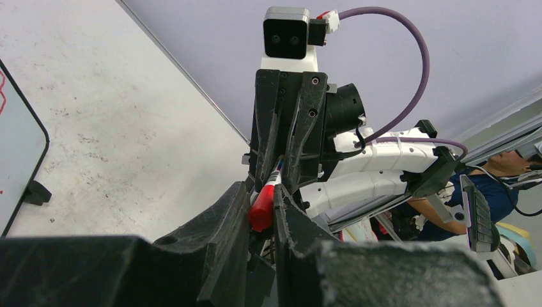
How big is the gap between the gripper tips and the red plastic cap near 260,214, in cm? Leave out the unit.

1.9

